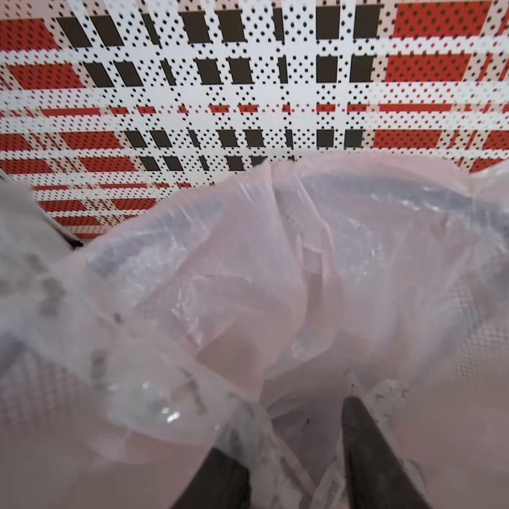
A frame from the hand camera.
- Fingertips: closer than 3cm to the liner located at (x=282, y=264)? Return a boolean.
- false
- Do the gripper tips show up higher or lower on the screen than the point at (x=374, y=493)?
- higher
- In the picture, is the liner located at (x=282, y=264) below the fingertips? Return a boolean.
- false
